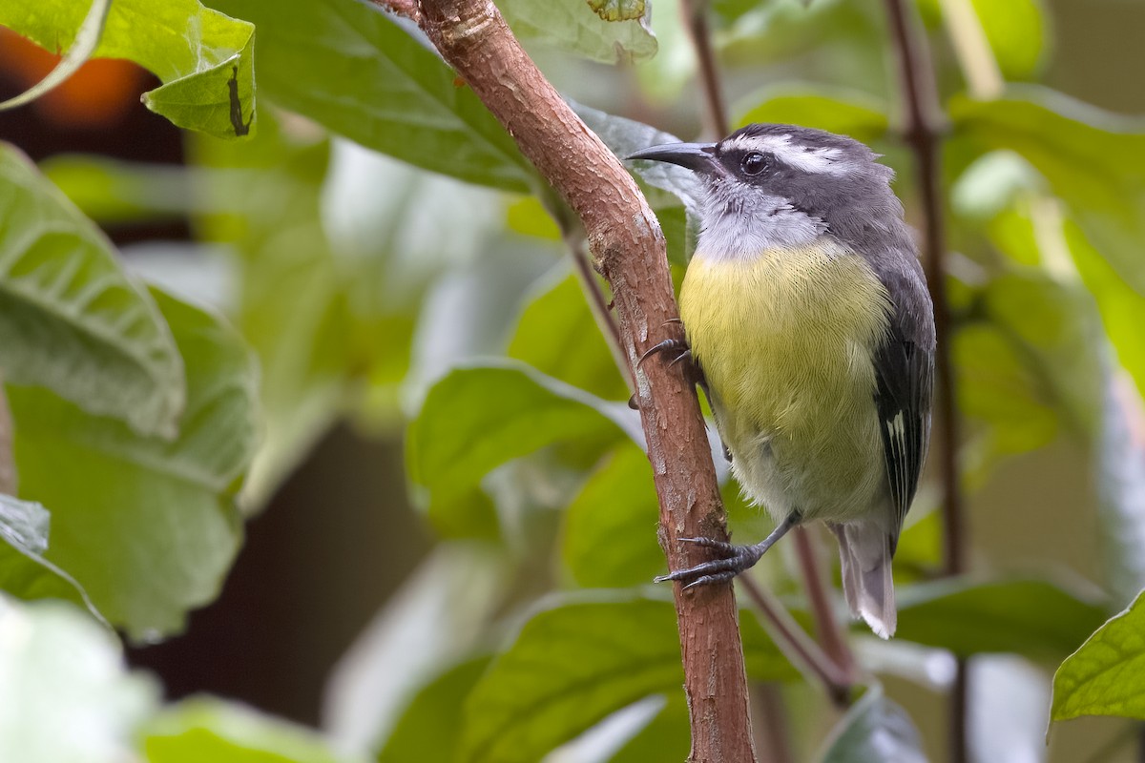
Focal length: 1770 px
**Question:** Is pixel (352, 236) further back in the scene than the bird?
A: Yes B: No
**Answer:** A

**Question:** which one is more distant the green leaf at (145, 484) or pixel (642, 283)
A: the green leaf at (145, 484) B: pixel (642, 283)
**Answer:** A

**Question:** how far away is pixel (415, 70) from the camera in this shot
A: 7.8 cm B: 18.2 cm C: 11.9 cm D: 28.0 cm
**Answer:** D

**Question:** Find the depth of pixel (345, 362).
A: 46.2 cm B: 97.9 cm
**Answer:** A

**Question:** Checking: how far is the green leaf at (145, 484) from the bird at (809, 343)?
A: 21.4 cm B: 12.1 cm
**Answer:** B

